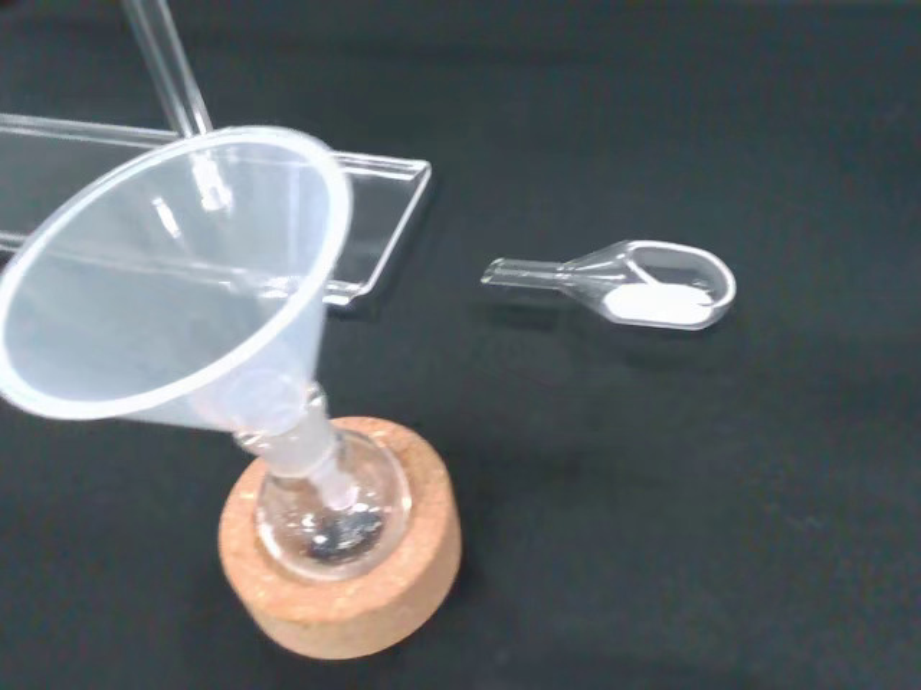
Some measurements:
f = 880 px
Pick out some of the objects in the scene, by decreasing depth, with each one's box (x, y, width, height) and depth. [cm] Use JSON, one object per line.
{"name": "clear plastic tray", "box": [0, 114, 432, 194], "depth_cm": 49.0}
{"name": "glass weighing funnel", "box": [482, 240, 255, 91], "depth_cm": 37.3}
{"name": "white powder", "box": [603, 283, 109, 43], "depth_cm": 36.9}
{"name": "translucent plastic funnel", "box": [0, 126, 351, 308], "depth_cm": 24.2}

